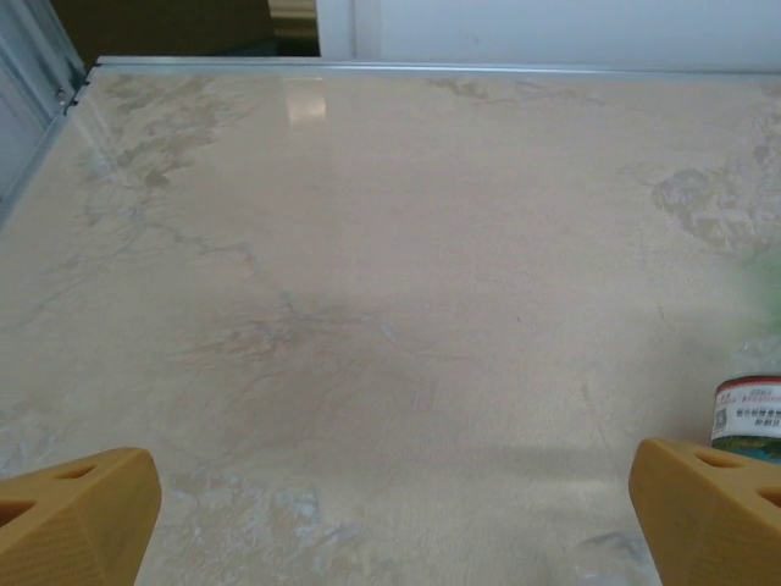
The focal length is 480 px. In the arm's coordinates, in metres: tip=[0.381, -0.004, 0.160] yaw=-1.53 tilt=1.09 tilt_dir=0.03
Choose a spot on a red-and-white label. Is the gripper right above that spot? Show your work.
Red-and-white label: at (747, 414)
Going straight down, the gripper lands at: (383, 558)
Error right in the picture ≈ 0.151 m
Error up in the picture ≈ 0.047 m
Picture right, in the arm's axes = (cos(yaw), sin(yaw)) = (cos(-1.53), sin(-1.53)) = (0.041, -0.999)
Picture up, in the arm's axes = (-sin(yaw), cos(yaw)) = (0.999, 0.041)
Move = error right × picture right + error up × picture up = 0.151 × (0.041, -0.999) + 0.047 × (0.999, 0.041) = (0.053, -0.149) m
Goal = tip + move = (0.381, -0.004) + (0.053, -0.149) = (0.434, -0.153) m
Distance to move = √(0.053² + (-0.149)²) = 0.158 m
Lined up (within 0.02 m)? 0.158 ≥ 0.02, so no
